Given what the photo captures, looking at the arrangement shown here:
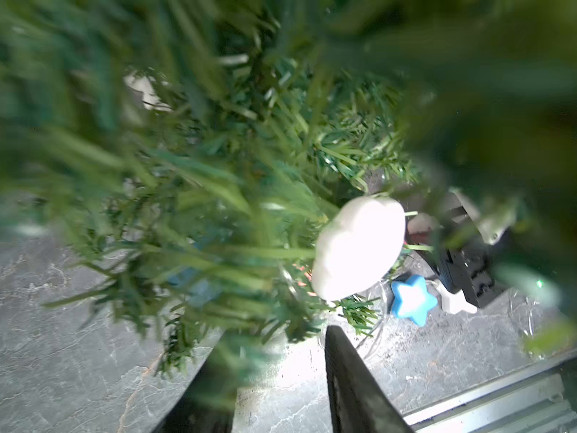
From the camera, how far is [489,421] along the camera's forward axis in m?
0.32

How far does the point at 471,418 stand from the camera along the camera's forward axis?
32.0cm

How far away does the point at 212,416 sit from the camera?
0.219ft

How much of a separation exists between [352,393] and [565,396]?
48.4 cm

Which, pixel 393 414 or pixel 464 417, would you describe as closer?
pixel 393 414

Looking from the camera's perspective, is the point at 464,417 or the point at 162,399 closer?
the point at 162,399

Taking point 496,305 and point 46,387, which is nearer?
point 46,387

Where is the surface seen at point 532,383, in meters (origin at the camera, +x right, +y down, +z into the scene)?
(0.326, 0.208, 0.341)

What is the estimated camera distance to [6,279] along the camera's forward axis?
0.838 ft

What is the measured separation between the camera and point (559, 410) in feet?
1.12

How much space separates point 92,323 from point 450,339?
17.13 inches

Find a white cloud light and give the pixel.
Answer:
(357, 248)

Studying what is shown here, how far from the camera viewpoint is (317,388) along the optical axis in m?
0.29

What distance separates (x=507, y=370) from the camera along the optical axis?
0.34m

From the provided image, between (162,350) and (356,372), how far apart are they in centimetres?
26.9

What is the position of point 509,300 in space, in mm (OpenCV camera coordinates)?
(311, 110, 353)

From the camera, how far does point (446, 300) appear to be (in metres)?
0.33

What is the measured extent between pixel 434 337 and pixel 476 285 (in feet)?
0.41
